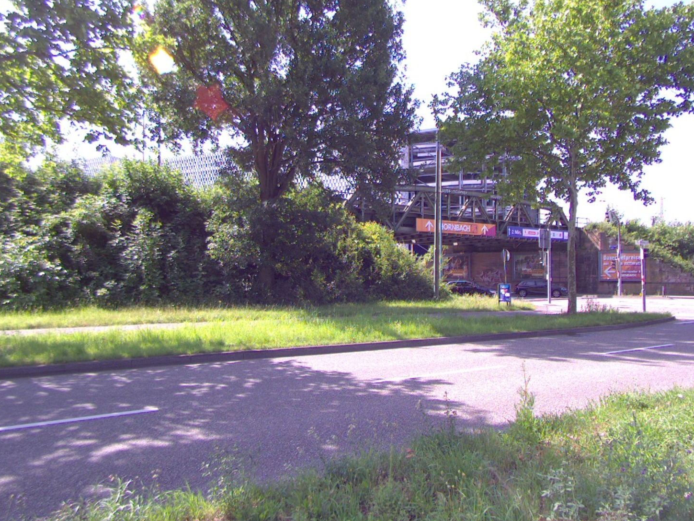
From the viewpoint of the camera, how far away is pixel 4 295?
1770 centimetres

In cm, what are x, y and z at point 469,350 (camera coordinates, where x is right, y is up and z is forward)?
(259, -184, 999)

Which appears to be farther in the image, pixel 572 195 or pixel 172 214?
pixel 172 214

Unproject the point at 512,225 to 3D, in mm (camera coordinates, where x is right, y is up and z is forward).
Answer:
(15339, 3073, 43869)

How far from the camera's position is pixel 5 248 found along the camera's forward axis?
1937 cm

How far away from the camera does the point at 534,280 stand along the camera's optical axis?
134 ft

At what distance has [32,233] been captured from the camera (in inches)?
784

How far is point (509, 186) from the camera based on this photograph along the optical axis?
19.8 metres

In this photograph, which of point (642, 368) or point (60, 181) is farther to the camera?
point (60, 181)

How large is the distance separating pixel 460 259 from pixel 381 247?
29233 mm

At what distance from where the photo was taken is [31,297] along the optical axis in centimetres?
1693

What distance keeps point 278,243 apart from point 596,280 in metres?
38.5

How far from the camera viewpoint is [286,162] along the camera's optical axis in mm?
21972

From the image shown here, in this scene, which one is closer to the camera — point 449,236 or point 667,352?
point 667,352

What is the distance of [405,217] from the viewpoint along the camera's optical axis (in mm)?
39583

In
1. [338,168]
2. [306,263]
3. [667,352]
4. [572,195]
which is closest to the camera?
[667,352]

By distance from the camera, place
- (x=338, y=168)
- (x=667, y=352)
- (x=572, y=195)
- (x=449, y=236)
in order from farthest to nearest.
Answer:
(x=449, y=236)
(x=338, y=168)
(x=572, y=195)
(x=667, y=352)

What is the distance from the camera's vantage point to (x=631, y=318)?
1677 centimetres

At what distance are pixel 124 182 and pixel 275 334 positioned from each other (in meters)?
17.6

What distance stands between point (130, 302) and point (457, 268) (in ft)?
133

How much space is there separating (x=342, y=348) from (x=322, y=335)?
2.06 feet

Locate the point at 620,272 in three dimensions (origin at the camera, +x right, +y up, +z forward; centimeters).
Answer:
(2692, -116, 4657)

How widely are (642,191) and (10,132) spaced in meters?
22.0
